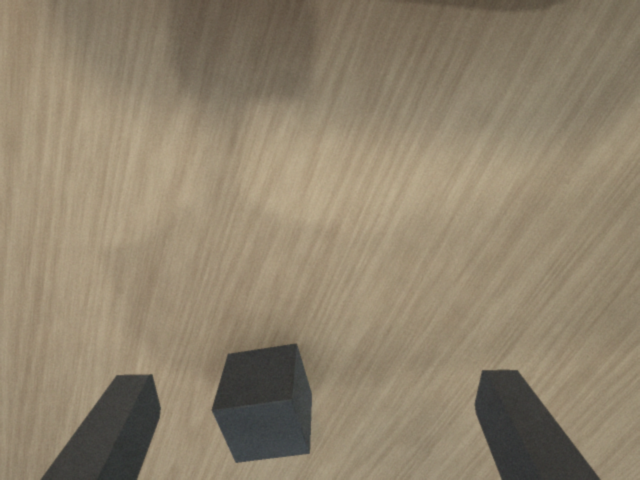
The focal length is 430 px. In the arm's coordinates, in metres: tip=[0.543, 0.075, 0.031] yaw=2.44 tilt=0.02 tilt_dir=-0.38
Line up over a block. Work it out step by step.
Block: pixel (264, 404)
Going straight down, the gripper lands at: (321, 224)
Offset right in the picture ≈ -0.022 m
Offset up in the picture ≈ -0.063 m
Picture right, in the arm's axes = (cos(yaw), sin(yaw)) = (cos(2.44), sin(2.44)) = (-0.764, 0.645)
Picture up, in the arm's axes = (-sin(yaw), cos(yaw)) = (-0.645, -0.764)
Move = offset right × picture right + offset up × picture up = -0.022 × (-0.764, 0.645) + (-0.063) × (-0.645, -0.764) = (0.057, 0.034) m
Goal = tip + move = (0.543, 0.075) + (0.057, 0.034) = (0.600, 0.109) m
Length of the move = √(0.057² + 0.034²) = 0.066 m
Lined up already (within 0.02 m)? 0.066 ≥ 0.02, so no
